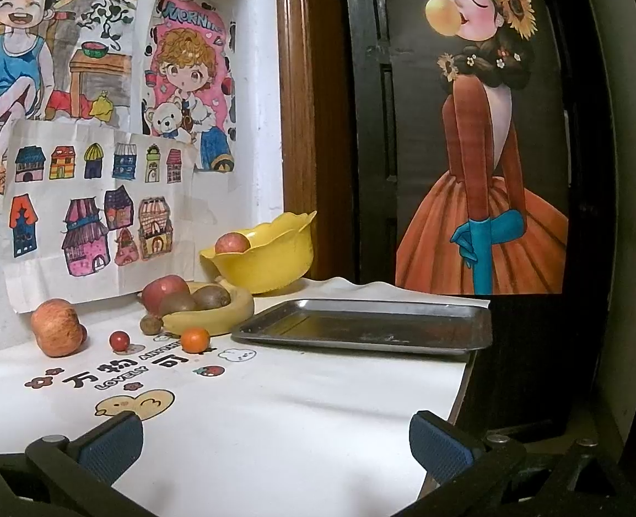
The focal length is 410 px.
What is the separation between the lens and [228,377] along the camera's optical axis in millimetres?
376

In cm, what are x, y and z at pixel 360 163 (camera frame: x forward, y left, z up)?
(105.7, -11.3, 24.8)

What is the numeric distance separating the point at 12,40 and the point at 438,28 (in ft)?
3.48

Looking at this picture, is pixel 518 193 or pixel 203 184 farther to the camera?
pixel 518 193

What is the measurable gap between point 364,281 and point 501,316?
17.82 inches

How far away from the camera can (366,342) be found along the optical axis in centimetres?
42.5

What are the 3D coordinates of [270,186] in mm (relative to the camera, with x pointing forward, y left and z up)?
(915, 104, 163)

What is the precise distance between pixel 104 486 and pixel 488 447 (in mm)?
85

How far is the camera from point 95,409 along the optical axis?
11.40 inches

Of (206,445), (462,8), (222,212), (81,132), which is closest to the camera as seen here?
(206,445)

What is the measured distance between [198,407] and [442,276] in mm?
926

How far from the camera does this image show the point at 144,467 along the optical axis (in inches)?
8.76

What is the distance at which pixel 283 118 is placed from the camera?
87.8 cm

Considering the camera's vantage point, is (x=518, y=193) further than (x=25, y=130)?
Yes

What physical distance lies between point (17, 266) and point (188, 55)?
0.50 m

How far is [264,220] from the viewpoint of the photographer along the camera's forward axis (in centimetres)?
93.1

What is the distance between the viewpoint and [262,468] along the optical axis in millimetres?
233

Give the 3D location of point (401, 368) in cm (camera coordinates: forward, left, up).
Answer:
(39.4, -8.4, -10.7)

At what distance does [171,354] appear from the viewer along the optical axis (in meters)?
0.43

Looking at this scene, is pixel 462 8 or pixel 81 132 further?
pixel 462 8

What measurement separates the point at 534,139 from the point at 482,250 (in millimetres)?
395

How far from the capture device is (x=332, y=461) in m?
0.24

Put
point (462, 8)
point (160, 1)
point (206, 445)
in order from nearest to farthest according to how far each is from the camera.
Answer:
point (206, 445)
point (160, 1)
point (462, 8)
